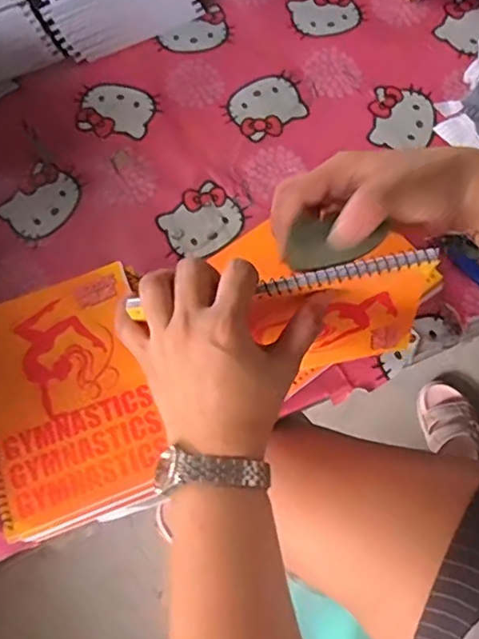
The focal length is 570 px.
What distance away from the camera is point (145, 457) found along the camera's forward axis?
1.520 feet

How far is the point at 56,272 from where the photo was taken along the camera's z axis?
56.5cm

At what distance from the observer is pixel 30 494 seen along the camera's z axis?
46.2 cm

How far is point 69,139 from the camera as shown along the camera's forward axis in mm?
618

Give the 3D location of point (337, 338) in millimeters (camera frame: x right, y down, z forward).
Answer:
(77, 15, 441)

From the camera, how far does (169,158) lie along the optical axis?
0.60m

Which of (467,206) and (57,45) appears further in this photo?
(57,45)

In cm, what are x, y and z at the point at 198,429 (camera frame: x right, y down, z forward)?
(-2.3, 6.4, 33.1)

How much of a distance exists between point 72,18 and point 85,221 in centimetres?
22.1

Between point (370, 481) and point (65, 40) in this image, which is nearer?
point (370, 481)

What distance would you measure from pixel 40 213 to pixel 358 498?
0.41 m

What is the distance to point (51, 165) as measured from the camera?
24.13 inches

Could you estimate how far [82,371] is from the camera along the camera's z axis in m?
0.50

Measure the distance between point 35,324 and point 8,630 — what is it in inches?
33.22

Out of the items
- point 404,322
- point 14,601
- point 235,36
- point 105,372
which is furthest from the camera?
point 14,601

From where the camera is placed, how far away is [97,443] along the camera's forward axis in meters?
0.47

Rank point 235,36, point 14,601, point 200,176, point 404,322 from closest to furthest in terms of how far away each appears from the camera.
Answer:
point 404,322, point 200,176, point 235,36, point 14,601

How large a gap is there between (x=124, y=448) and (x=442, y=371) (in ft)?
3.02

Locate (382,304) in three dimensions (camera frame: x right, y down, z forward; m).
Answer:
(0.105, -0.011, 0.408)

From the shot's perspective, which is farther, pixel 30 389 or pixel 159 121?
pixel 159 121

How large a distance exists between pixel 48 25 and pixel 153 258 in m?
0.28

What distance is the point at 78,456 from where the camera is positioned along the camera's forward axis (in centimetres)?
47.1

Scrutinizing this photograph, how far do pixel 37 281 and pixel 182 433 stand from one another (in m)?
0.29
